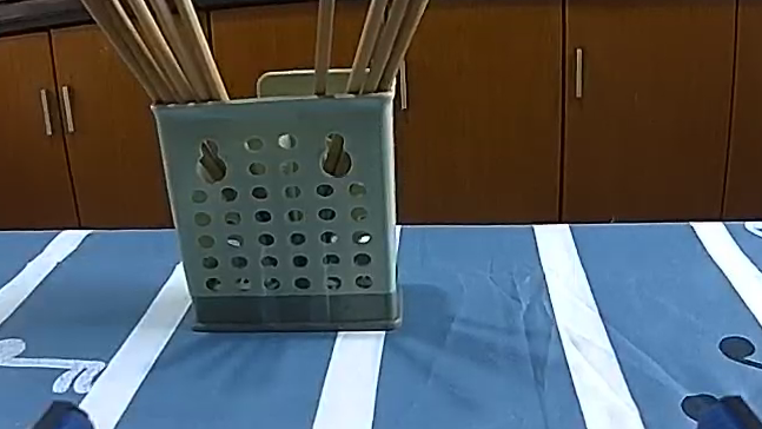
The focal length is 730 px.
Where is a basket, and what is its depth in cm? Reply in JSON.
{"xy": [280, 187], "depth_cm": 39.0}
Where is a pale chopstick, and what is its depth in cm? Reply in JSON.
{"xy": [358, 65], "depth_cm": 35.8}
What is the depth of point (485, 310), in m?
0.439
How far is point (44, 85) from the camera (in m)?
1.479
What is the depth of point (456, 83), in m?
1.510
